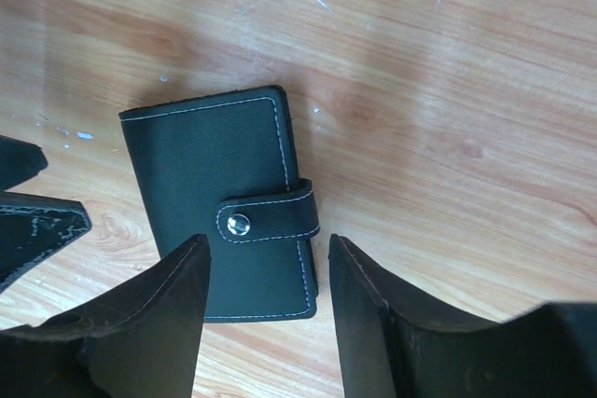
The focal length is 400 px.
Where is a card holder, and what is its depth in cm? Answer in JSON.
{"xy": [210, 144], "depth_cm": 16.6}
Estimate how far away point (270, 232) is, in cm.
16.7
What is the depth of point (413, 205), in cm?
17.1
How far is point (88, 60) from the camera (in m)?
0.182
